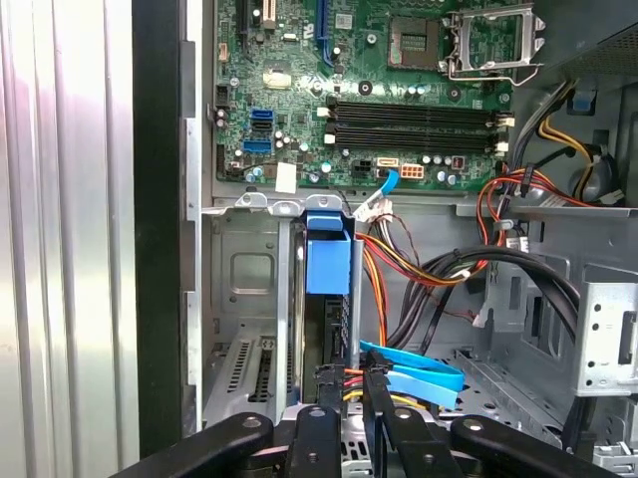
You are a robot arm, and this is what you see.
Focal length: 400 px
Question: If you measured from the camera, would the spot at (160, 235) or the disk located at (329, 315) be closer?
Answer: the spot at (160, 235)

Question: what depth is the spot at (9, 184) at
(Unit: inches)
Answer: 12.9 inches

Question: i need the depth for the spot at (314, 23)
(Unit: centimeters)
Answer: 31.8 centimeters

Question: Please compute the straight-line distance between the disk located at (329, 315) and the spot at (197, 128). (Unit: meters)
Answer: 0.108 meters

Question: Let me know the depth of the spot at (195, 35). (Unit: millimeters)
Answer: 168 millimeters

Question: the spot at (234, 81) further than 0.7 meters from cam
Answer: nope

